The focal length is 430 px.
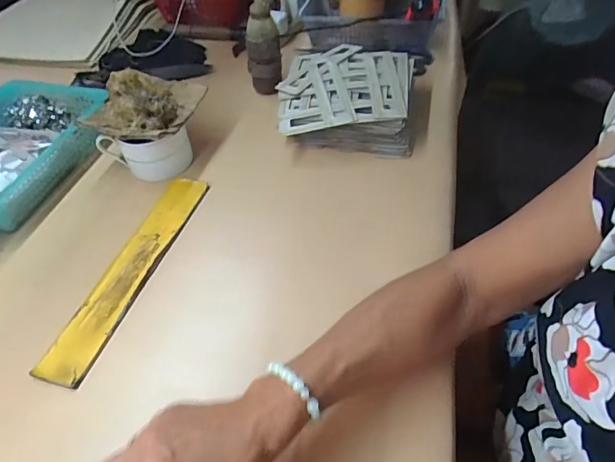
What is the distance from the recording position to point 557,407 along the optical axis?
0.969 ft

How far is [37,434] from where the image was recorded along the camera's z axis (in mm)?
362

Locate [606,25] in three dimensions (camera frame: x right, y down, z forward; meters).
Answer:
(0.585, -0.402, 0.844)

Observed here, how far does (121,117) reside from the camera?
50.6 centimetres

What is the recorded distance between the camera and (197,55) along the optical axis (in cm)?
74.8

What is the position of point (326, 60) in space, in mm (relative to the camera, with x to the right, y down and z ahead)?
(27, -246, 624)

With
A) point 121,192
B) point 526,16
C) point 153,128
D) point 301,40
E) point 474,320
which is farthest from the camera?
point 526,16

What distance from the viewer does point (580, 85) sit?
2.951ft

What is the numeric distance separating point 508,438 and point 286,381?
0.258m

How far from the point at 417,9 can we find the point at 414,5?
1.5cm

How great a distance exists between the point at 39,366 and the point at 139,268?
0.418ft

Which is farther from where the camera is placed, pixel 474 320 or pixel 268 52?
pixel 268 52

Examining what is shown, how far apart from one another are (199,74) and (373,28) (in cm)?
30.1

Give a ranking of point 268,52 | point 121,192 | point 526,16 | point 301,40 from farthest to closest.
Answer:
1. point 526,16
2. point 301,40
3. point 268,52
4. point 121,192

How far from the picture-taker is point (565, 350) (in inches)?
10.80

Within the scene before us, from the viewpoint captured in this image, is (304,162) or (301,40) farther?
(301,40)

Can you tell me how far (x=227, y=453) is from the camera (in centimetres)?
26.7

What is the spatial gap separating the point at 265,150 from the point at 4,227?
32.3 cm

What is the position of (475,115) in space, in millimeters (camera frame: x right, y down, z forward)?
(357, -246, 918)

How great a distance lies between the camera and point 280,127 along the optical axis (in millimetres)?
557

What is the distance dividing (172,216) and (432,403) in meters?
0.346

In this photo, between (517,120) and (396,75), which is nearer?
(396,75)

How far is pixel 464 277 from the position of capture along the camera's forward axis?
33.5 cm
